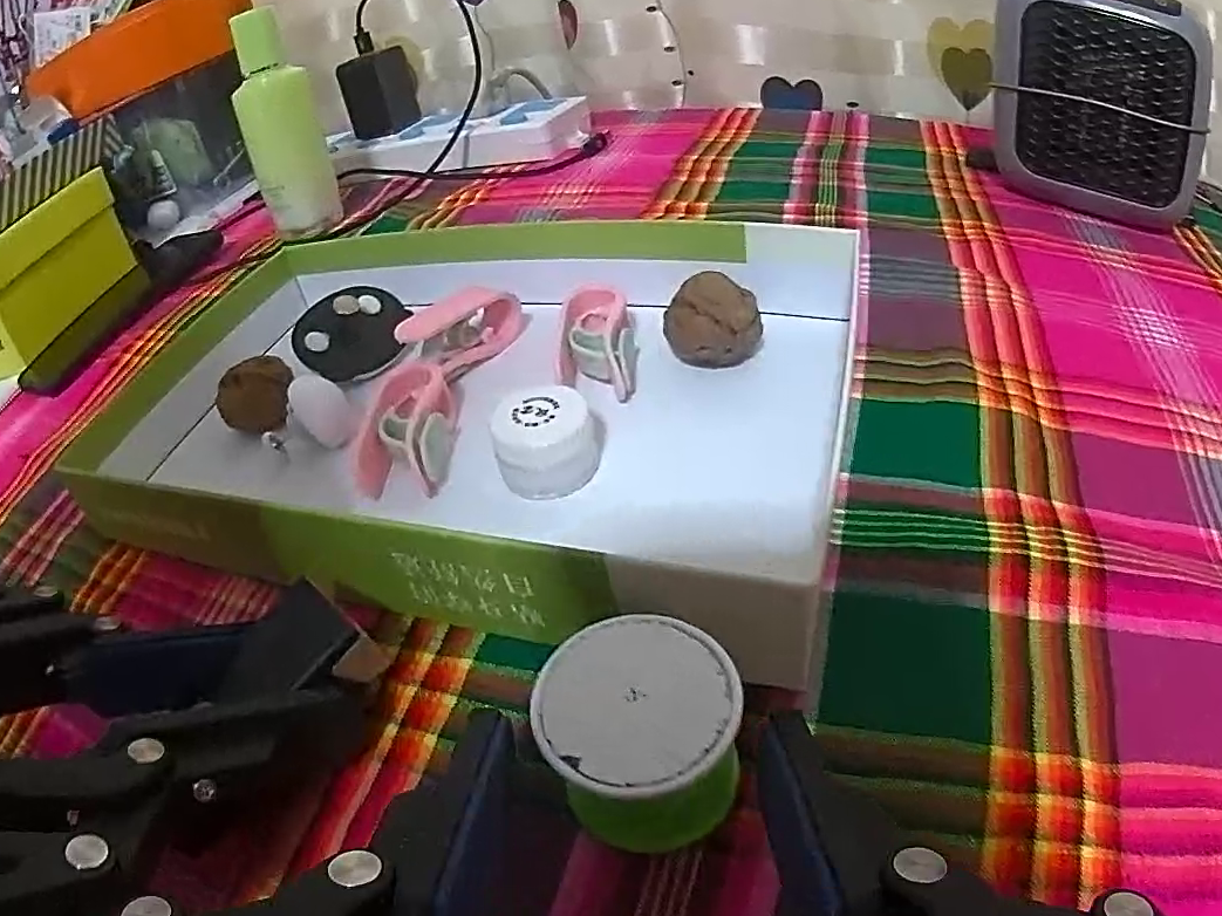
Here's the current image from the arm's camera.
* **width of the white lid located at x=636, y=705:** 3.4 cm
* **distance camera to the grey fan heater located at x=1099, y=61:** 23.1 cm
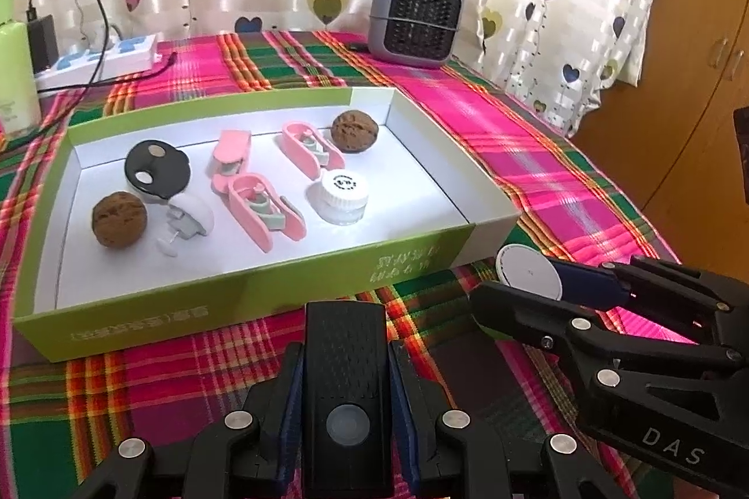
* **width of the white cap located at x=343, y=189:** 2.7 cm
* **distance camera to the white cap located at x=343, y=189:** 18.4 cm
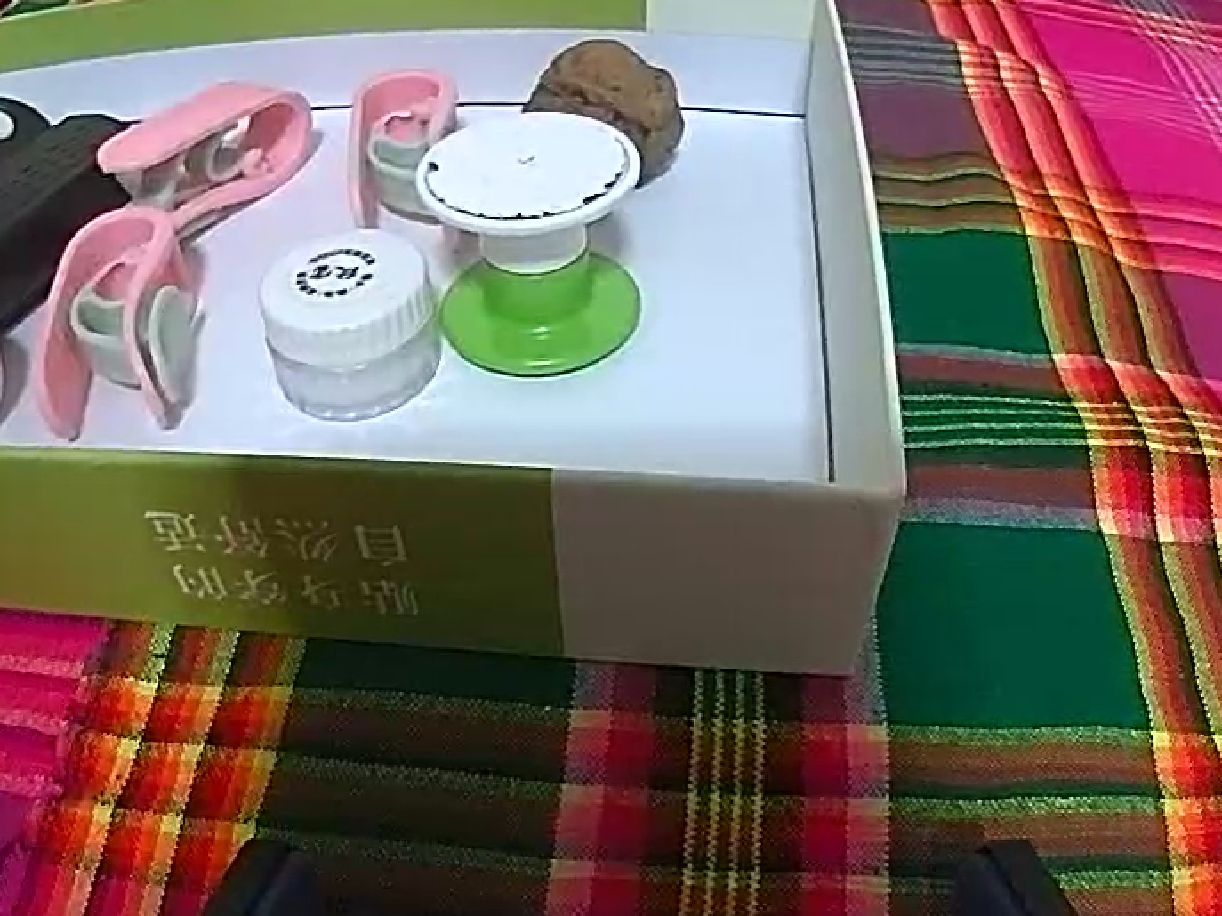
* **distance camera to the white lid located at x=344, y=299:** 15.7 cm
